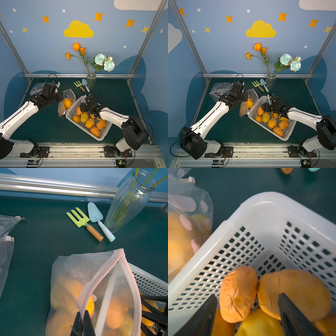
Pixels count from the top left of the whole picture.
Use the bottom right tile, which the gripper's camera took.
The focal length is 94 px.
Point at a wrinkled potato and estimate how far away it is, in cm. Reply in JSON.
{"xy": [237, 294], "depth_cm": 12.4}
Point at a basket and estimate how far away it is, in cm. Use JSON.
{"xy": [263, 210], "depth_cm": 11.5}
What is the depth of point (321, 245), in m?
0.087
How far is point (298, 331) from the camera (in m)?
0.062
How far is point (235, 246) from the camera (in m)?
0.141
